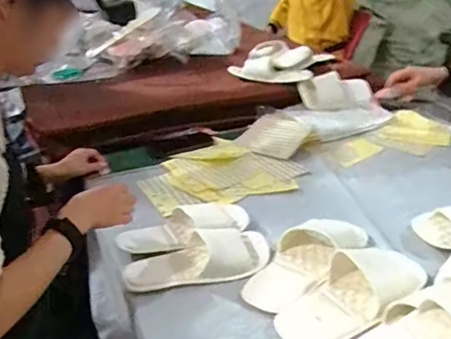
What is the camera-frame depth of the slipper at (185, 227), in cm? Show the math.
Edges: (117, 246), (243, 208)
Physical size across the line of sight: about 23.2 cm
Size in pixels = sqrt((243 - 117)^2 + (246 - 208)^2) = 132 px
Focal length: about 480 px
Distance from the camera = focal length * physical size / size in pixels = 480 * 23.2 / 132 = 84.4 cm
